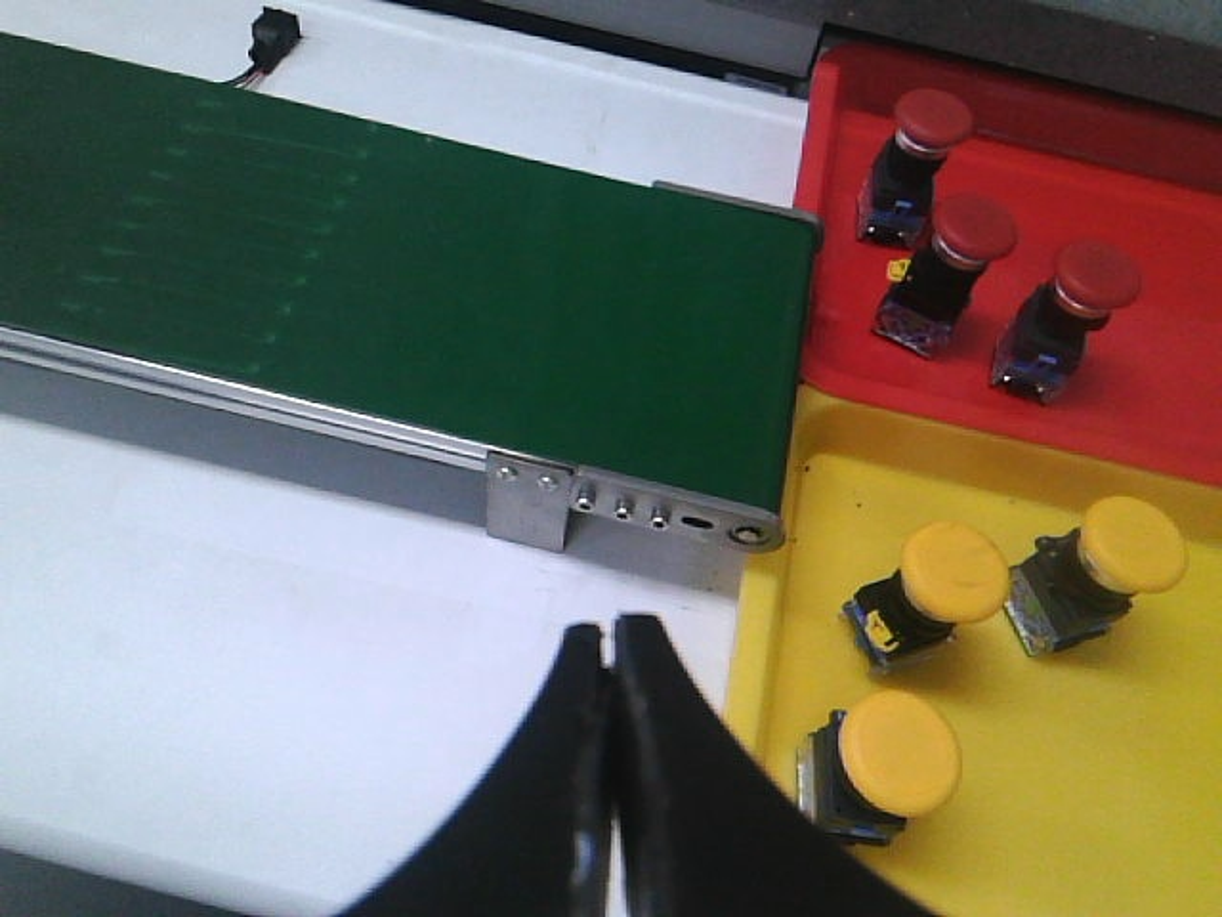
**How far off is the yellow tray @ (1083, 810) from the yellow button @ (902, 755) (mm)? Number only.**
123

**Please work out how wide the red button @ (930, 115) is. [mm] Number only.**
36

